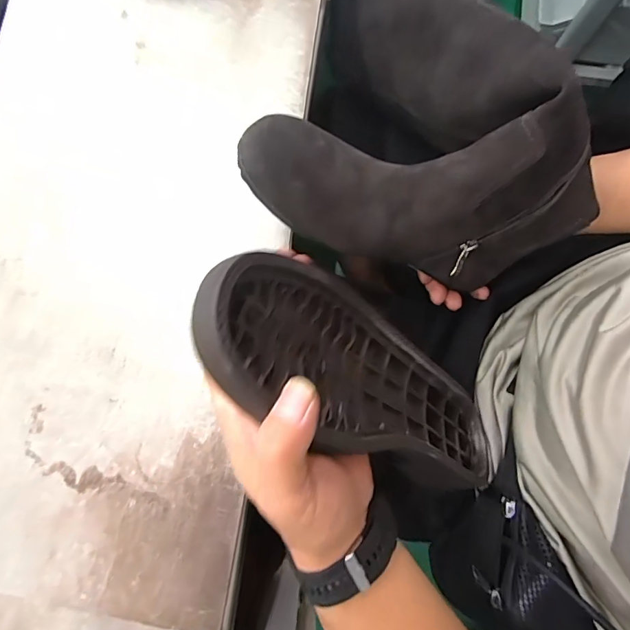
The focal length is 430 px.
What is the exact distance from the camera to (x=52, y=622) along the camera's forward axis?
28.4cm

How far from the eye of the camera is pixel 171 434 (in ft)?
0.983

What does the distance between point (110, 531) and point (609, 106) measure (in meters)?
0.922

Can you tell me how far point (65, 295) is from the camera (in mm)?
316

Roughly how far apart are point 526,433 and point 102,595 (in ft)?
1.049

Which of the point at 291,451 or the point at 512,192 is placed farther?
the point at 512,192

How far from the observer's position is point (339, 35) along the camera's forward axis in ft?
1.402

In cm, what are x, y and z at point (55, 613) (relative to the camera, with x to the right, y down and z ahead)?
(-16.5, 18.9, 28.5)

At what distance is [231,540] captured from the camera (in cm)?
29.1

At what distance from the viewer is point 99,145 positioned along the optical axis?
33.8 centimetres

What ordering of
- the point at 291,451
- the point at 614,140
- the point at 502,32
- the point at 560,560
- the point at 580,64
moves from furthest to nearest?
the point at 580,64
the point at 614,140
the point at 560,560
the point at 502,32
the point at 291,451

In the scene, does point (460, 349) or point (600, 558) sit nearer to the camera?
point (600, 558)

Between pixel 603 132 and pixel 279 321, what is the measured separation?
2.544 feet

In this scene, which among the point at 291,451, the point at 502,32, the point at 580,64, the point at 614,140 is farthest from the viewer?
the point at 580,64

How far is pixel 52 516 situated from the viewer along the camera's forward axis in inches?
11.61

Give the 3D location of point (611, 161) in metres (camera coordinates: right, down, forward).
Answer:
(0.269, -0.140, 0.374)

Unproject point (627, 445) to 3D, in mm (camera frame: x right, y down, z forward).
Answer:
(199, 82, 271)

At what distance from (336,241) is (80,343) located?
0.644ft

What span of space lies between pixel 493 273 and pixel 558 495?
0.600ft

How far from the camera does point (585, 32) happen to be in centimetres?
87.0

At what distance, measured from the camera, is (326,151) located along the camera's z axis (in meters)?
0.280

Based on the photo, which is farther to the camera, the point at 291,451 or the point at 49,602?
the point at 49,602

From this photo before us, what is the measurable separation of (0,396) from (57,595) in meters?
0.135
